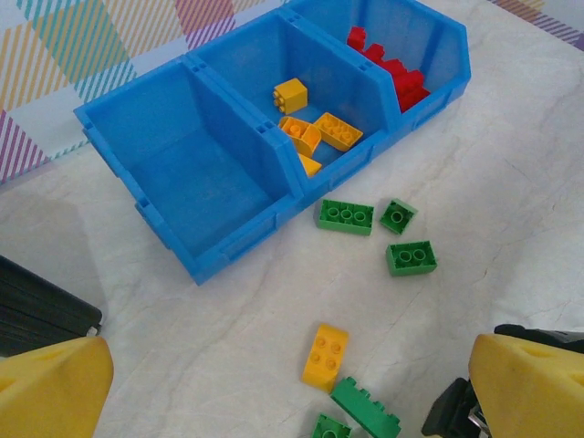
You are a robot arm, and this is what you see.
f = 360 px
How far off is the point at [208, 244] from whoever took this picture?
about 441 millimetres
How far off is the yellow brick located at [325, 356] from whoever took this picture?
about 353 millimetres
How far off is the point at [345, 288] from whoever took this picture?
about 407 millimetres
How far off is the point at [240, 326] from whoever took this picture?
about 391 millimetres
How far off is the point at [250, 25] from whoever took this picture?
about 475 millimetres
How far off is the point at [181, 31] from whoever took this picture?
about 526 millimetres
